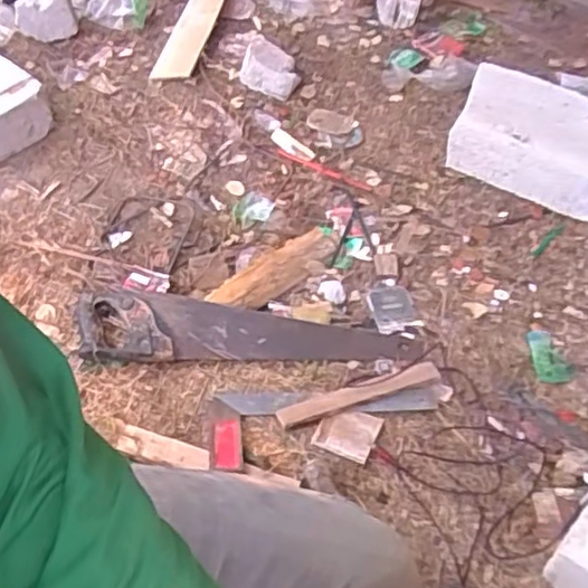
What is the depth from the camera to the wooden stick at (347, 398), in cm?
93.0
